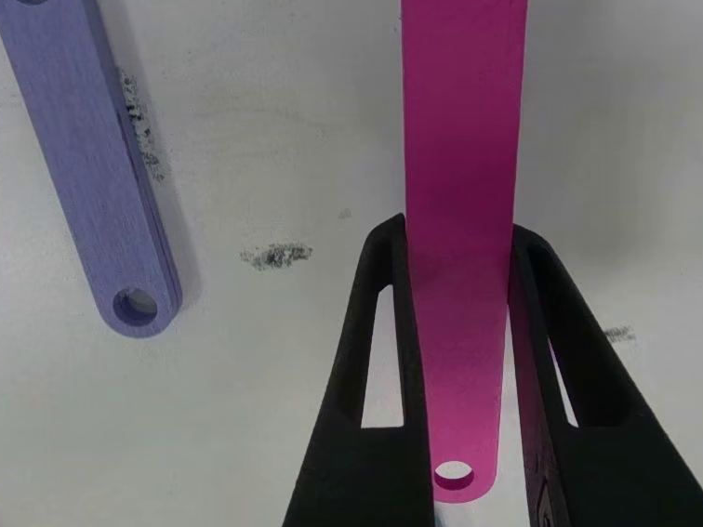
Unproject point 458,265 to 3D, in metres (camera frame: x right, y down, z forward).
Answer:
(0.021, 0.000, 0.112)

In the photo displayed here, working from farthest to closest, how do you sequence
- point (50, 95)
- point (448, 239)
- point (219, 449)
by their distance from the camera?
1. point (219, 449)
2. point (50, 95)
3. point (448, 239)

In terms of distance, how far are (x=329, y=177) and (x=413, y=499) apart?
0.087 meters

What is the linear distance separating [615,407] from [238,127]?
0.325 ft

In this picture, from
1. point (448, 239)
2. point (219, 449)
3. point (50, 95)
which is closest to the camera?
point (448, 239)

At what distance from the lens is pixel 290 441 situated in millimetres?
169

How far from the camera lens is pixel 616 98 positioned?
133 mm

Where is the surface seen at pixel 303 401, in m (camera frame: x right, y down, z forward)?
(-0.012, 0.037, 0.164)

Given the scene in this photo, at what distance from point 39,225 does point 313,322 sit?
6.9 cm

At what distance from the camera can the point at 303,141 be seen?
140mm

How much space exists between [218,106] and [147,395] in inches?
3.12

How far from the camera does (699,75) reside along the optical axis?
13.0 cm

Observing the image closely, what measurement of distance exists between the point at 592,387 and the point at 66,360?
0.132 meters

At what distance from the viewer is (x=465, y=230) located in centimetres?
10.9

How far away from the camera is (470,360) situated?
11.9 centimetres

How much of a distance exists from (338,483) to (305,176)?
0.084 m

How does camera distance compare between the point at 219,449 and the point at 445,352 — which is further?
the point at 219,449

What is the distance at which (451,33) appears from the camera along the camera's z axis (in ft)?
0.314

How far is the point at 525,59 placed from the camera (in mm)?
131

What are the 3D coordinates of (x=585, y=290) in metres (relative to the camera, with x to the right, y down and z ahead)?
(0.061, 0.007, 0.149)

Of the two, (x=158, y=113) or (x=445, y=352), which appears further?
(x=158, y=113)

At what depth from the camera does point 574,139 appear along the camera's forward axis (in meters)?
0.136

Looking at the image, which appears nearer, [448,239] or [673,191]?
[448,239]
